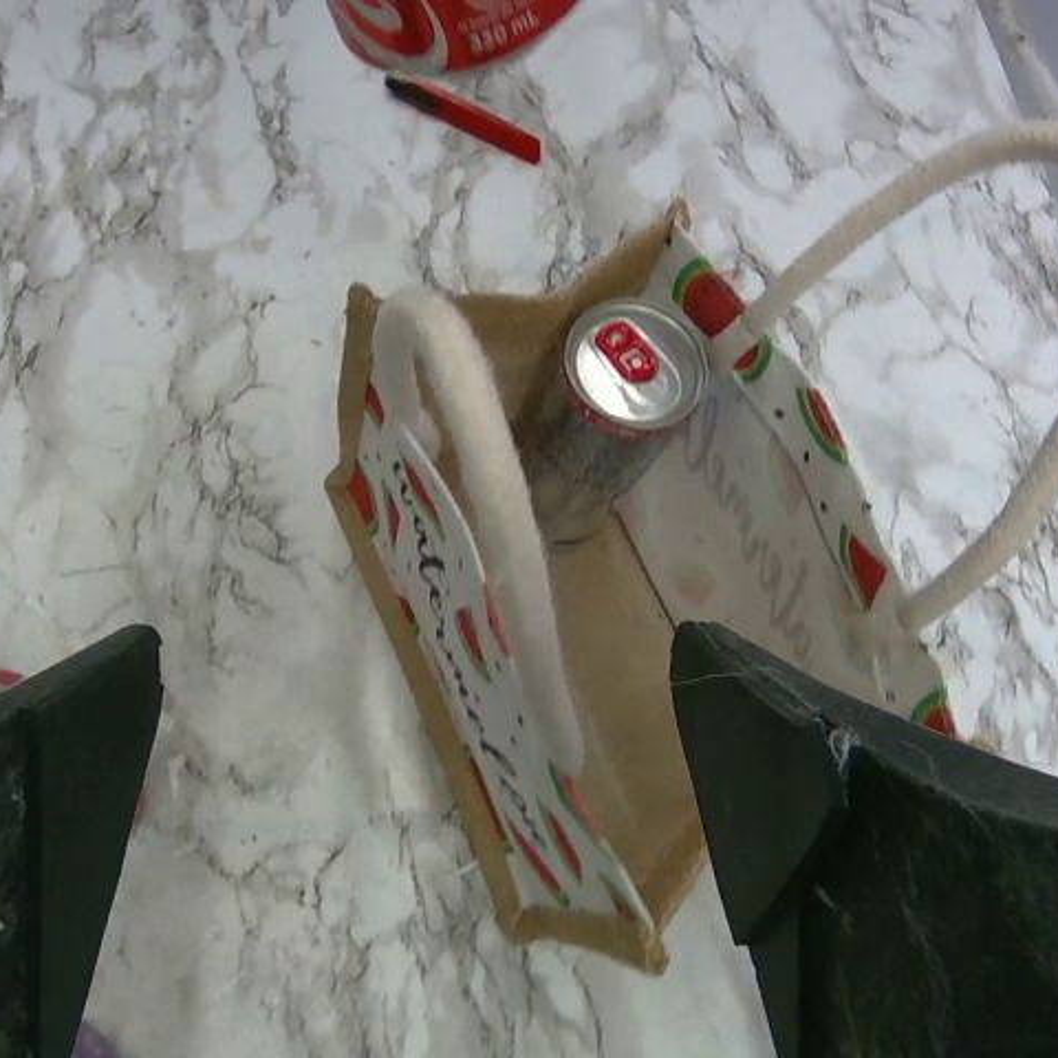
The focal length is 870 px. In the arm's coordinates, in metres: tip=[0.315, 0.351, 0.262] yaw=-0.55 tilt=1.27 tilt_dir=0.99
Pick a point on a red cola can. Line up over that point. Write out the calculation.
Red cola can: pixel (395, 34)
Spot straight below the gripper: (367, 789)
Gap right in the picture: about -0.007 m (measured parallel to the ground, though from here the point appears right of the landing spot)
Gap up in the picture: about 0.133 m
Picture right, in the arm's axes = (cos(yaw), sin(yaw)) = (cos(-0.55), sin(-0.55)) = (0.853, -0.523)
Picture up, in the arm's axes = (-sin(yaw), cos(yaw)) = (0.523, 0.853)
Move = gap right * picture right + gap up * picture up = -0.007 * (0.853, -0.523) + 0.133 * (0.523, 0.853) = (0.064, 0.117) m
Goal = tip + move = (0.315, 0.351) + (0.064, 0.117) = (0.379, 0.468) m
Length of the move = sqrt(0.064^2 + 0.117^2) = 0.133 m
Lined up to begin with (within 0.02 m)? 0.133 >= 0.02, so no
